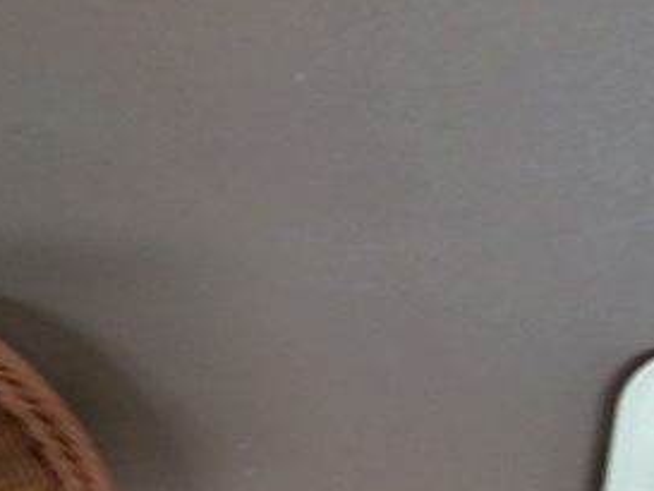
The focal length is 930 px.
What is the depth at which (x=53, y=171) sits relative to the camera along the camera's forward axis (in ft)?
1.48

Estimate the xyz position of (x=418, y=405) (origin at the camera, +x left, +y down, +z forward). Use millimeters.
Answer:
(-44, 80, 465)

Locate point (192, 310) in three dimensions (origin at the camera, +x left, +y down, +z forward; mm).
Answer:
(67, 32, 458)

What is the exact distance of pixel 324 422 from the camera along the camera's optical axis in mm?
464

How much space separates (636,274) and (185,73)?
0.24 m

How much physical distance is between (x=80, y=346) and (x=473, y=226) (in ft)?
0.66

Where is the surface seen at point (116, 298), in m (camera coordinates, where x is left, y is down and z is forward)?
(0.106, 0.026, 0.456)

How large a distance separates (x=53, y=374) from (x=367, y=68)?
216mm

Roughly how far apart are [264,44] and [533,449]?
237 millimetres

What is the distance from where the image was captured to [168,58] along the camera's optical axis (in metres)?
0.45

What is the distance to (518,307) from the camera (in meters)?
0.46

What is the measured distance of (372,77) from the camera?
0.45 m

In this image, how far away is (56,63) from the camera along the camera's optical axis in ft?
1.47

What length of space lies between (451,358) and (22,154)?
234 mm

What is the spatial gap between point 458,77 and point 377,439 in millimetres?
179

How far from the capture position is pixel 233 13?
0.45m

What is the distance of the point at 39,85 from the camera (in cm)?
44.8

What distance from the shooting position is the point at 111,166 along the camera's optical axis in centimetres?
45.2
